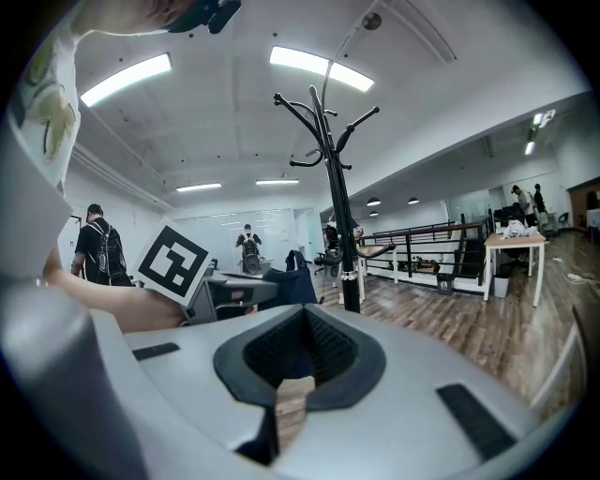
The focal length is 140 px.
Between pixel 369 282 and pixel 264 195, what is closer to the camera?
pixel 369 282

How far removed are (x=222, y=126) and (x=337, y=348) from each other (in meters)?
3.697

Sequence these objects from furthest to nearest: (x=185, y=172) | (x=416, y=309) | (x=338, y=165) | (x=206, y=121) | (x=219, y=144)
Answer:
(x=185, y=172) > (x=219, y=144) > (x=206, y=121) > (x=416, y=309) > (x=338, y=165)

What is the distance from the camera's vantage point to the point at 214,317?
118 millimetres

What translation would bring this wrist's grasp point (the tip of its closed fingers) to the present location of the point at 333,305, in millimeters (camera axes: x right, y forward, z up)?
(519, 2052, -1062)

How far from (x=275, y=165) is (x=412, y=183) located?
165.76 inches

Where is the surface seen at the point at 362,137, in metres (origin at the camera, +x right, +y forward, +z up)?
(1.291, 2.530, 2.136)

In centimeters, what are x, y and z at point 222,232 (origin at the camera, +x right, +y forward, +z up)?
(-235.9, 389.2, 15.0)

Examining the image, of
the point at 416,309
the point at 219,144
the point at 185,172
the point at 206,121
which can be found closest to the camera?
the point at 416,309

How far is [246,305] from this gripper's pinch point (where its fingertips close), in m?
0.087

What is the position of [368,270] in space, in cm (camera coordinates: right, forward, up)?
(173.2, 341.9, -86.6)

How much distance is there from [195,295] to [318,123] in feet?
1.859

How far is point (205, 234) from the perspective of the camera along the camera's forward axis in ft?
12.273

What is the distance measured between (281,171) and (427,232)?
4.506 meters

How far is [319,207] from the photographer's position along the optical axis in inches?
195.47

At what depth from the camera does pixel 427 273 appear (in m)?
2.283

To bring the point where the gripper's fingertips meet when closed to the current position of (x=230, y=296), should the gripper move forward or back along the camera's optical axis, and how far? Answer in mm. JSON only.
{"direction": "forward", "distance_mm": 37}

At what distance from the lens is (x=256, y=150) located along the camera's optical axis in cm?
331.9

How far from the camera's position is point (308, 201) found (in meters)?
4.822

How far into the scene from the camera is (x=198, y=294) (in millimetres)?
110

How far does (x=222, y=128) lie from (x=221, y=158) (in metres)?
1.036

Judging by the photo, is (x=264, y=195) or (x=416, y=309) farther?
(x=264, y=195)

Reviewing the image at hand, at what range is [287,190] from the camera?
4.741m

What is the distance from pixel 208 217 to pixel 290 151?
3086 millimetres

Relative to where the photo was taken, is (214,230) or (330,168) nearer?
(330,168)

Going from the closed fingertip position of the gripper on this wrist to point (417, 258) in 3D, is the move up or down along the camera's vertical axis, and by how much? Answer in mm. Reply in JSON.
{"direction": "down", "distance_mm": 456}

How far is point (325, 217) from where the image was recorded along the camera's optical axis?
18.238 feet
